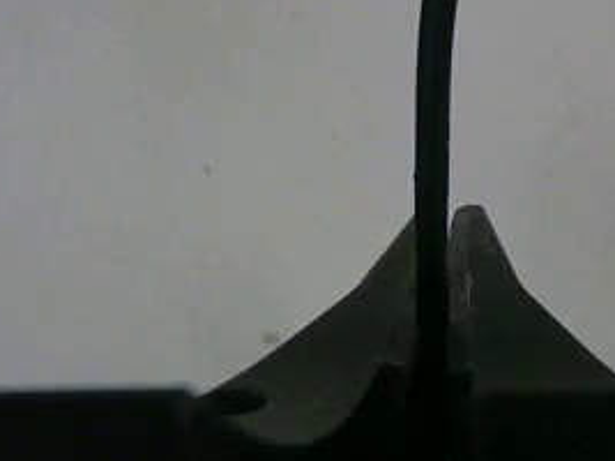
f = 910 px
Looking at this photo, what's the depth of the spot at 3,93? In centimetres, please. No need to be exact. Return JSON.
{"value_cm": 38}
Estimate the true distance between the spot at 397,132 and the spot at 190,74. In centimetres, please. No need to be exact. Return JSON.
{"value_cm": 9}
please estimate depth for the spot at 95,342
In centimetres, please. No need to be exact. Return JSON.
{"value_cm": 34}
